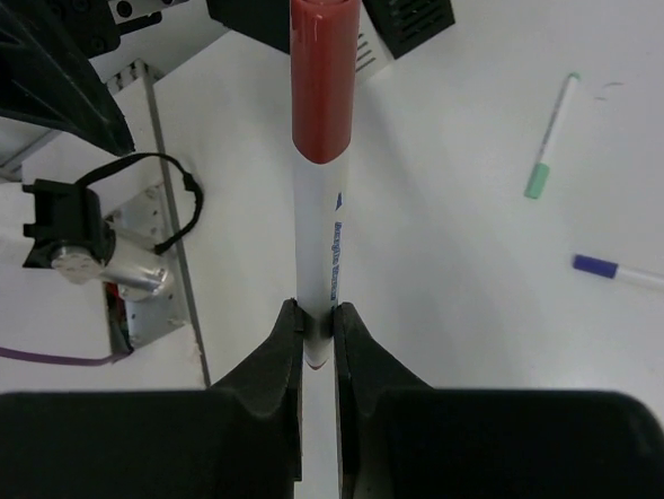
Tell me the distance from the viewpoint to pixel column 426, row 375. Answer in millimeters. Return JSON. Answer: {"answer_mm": 392}
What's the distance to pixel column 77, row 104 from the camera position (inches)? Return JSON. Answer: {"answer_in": 4.5}
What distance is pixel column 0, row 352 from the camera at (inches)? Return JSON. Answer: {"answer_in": 24.8}
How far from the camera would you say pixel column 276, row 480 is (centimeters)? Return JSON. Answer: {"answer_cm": 6.4}
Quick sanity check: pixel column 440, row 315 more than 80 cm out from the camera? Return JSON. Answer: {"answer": false}
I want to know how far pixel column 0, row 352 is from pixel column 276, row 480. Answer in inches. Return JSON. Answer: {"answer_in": 29.3}
